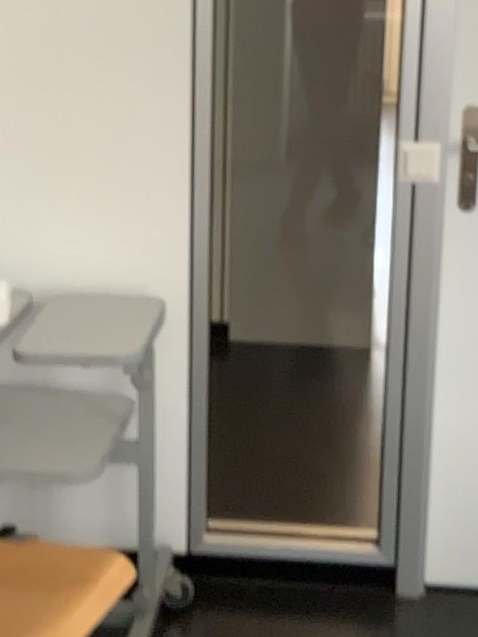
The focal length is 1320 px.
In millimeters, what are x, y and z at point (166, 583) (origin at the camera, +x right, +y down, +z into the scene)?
(-150, 543, 2793)

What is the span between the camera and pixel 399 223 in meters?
2.79

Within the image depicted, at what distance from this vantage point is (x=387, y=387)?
2920mm

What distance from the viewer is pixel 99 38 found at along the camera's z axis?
8.90ft

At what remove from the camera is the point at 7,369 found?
8.70ft

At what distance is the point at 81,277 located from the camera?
2.88m

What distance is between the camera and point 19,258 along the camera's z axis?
289 cm

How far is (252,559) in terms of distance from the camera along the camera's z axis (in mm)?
3136

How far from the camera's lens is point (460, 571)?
310cm

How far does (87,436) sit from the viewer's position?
8.91 feet
